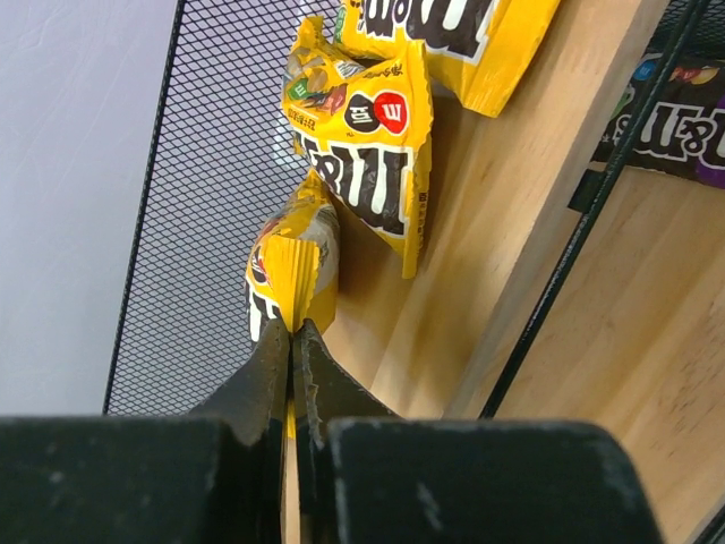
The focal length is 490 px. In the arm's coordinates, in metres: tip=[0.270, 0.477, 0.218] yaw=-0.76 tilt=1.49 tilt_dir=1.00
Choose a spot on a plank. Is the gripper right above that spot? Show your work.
Plank: at (404, 334)
Spot straight below the gripper: (394, 344)
Error right in the image ~ 0.006 m
Error up in the image ~ 0.001 m
Image right, in the arm's axes = (cos(yaw), sin(yaw)) = (cos(-0.76), sin(-0.76)) = (0.725, -0.689)
Image up, in the arm's axes = (-sin(yaw), cos(yaw)) = (0.689, 0.725)
Move = error right * image right + error up * image up = 0.006 * (0.725, -0.689) + 0.001 * (0.689, 0.725) = (0.005, -0.003) m
Goal = tip + move = (0.270, 0.477) + (0.005, -0.003) = (0.275, 0.474) m
Distance to move = sqrt(0.005**2 + (-0.003)**2) = 0.006 m
Lined up (within 0.02 m)? 0.006 < 0.02, so yes
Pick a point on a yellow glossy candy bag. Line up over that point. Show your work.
Yellow glossy candy bag: at (482, 34)
Spot straight below the gripper: (394, 344)
Error right in the image ~ 0.074 m
Error up in the image ~ 0.054 m
Image right, in the arm's axes = (cos(yaw), sin(yaw)) = (cos(-0.76), sin(-0.76)) = (0.725, -0.689)
Image up, in the arm's axes = (-sin(yaw), cos(yaw)) = (0.689, 0.725)
Move = error right * image right + error up * image up = 0.074 * (0.725, -0.689) + 0.054 * (0.689, 0.725) = (0.091, -0.012) m
Goal = tip + move = (0.270, 0.477) + (0.091, -0.012) = (0.361, 0.465) m
Distance to move = sqrt(0.091**2 + (-0.012)**2) = 0.092 m
Lined up before the move (within 0.02 m)? 0.092 >= 0.02, so no
